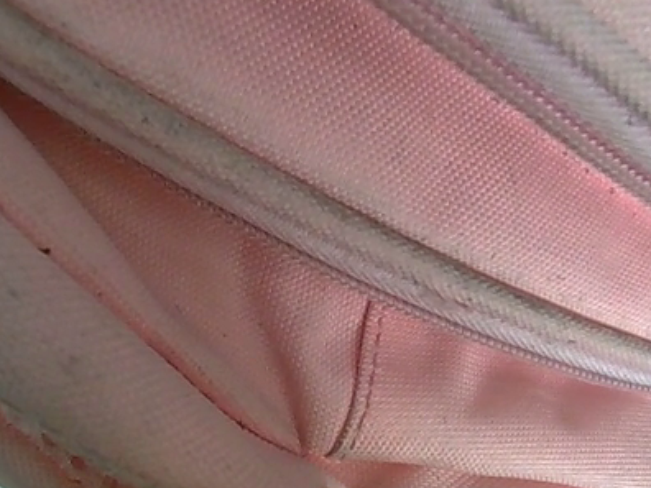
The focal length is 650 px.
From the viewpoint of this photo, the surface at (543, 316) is 9.1 cm away.
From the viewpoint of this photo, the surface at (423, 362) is 9.2 cm away.
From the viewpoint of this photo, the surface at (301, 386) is 8.9 cm away.
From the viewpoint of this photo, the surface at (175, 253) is 8.3 cm away.
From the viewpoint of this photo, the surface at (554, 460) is 10.1 cm away.
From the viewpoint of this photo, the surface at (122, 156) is 8.0 cm away.
